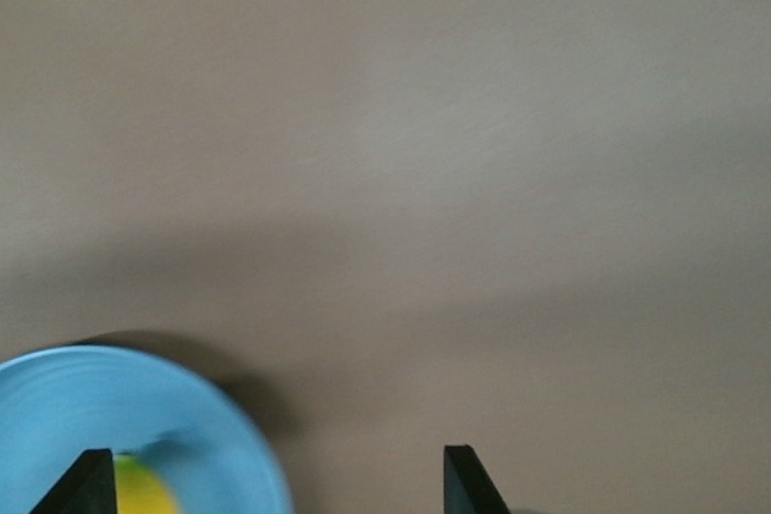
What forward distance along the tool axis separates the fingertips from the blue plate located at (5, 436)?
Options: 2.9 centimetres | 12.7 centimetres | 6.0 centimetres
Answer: 12.7 centimetres
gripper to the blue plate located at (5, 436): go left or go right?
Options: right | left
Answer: left
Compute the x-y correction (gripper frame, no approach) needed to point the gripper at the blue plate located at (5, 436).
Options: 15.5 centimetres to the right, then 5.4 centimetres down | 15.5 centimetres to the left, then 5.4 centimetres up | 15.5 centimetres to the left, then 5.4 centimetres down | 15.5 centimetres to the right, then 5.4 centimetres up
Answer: 15.5 centimetres to the left, then 5.4 centimetres down
